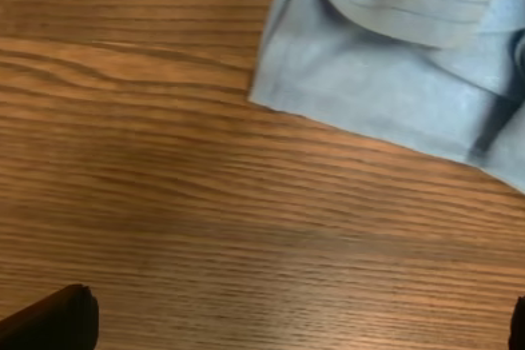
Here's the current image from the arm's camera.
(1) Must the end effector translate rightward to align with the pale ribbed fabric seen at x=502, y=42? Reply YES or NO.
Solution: YES
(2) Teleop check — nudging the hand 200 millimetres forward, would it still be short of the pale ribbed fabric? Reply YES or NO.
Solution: NO
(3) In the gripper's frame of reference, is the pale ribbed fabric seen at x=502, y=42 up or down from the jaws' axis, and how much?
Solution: up: 36 millimetres
